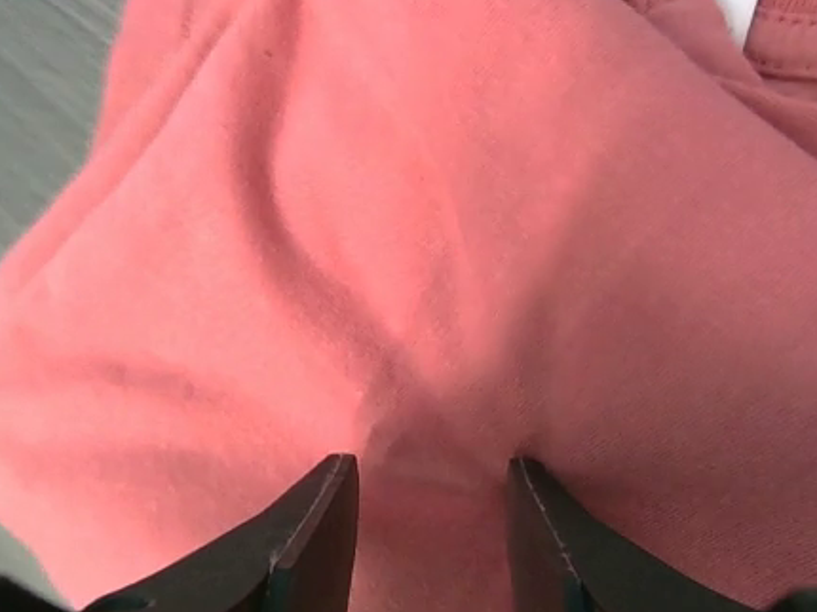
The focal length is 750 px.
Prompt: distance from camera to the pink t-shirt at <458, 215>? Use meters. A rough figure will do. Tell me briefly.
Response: The pink t-shirt at <458, 215> has a depth from the camera of 0.13 metres.

